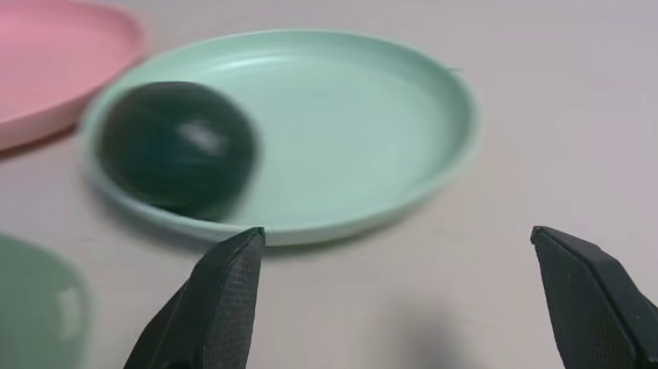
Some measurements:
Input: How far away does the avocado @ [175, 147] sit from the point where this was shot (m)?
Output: 0.162 m
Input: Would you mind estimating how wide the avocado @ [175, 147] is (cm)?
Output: 5.5 cm
